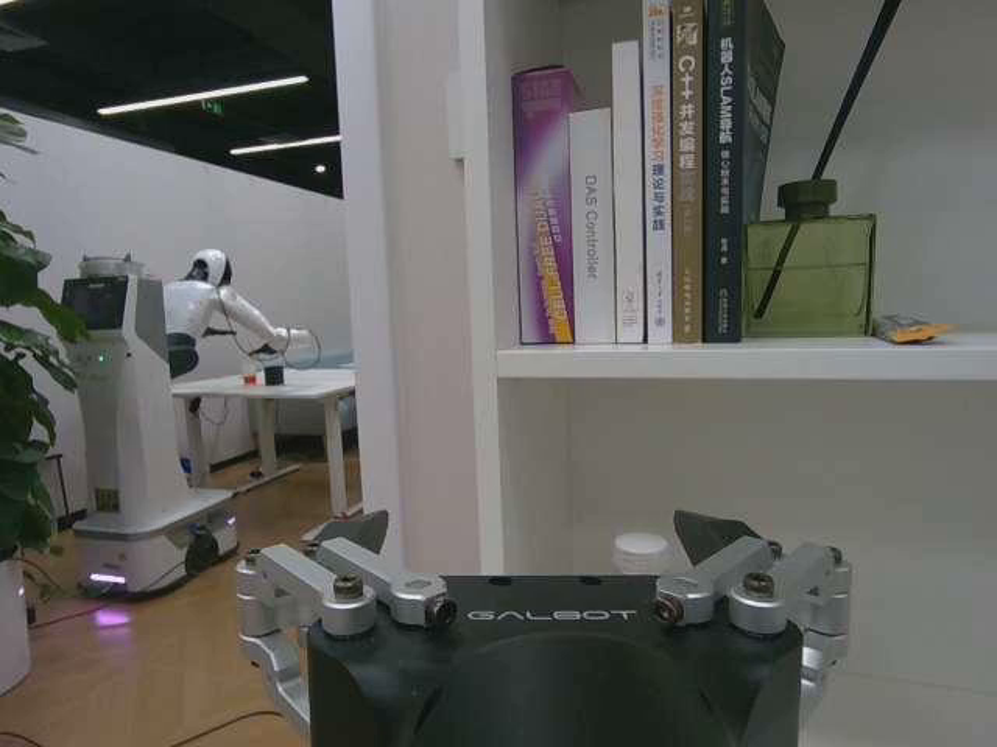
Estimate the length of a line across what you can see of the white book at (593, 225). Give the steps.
Physical size ≈ 3.0 cm
Edge pixels: (571, 226), (612, 225)
Size in pixels = sqrt((612 - 571)^2 + (226 - 225)^2) = 41 px
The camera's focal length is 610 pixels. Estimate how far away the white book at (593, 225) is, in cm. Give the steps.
Depth = focal length * physical size / size in pixels = 610 * 3.0 / 41 = 44.6 cm
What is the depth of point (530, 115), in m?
0.454
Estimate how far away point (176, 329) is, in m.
2.637
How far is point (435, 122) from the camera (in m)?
0.675
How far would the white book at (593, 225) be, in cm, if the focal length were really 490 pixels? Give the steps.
Depth = focal length * physical size / size in pixels = 490 * 3.0 / 41 = 35.9 cm
